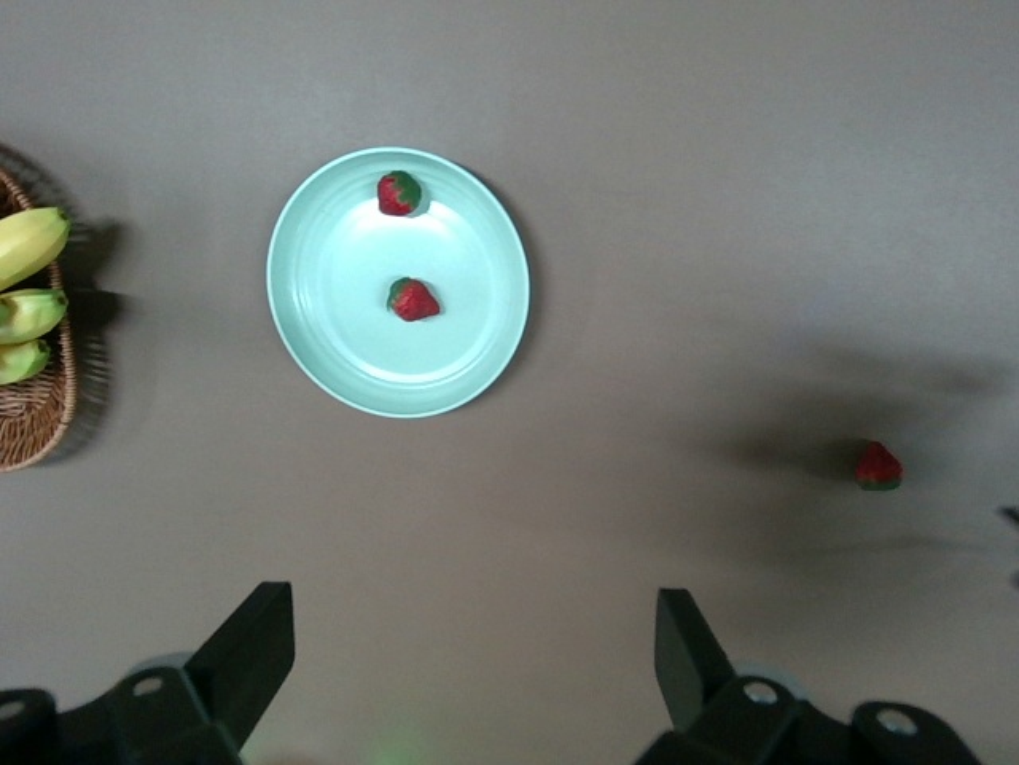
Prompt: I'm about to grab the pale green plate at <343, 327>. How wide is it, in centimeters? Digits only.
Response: 19.9

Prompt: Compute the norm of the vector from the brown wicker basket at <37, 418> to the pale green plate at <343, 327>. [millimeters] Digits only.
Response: 292

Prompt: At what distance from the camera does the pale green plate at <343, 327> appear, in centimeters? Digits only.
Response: 48.8

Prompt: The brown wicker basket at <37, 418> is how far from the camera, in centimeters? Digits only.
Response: 53.2

